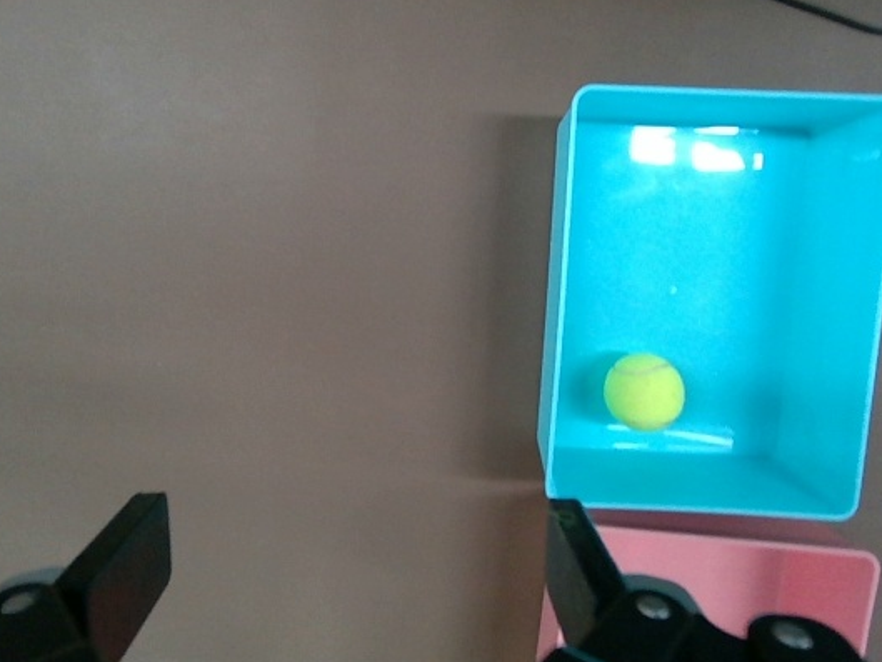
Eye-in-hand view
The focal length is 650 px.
> Before I do anything, I need to know how wide the tennis ball is. A rough figure will do.
6 cm
> Quick check: how far is the blue bin at (556, 292) from the pink bin at (736, 591)? A rough figure will do.
35 cm
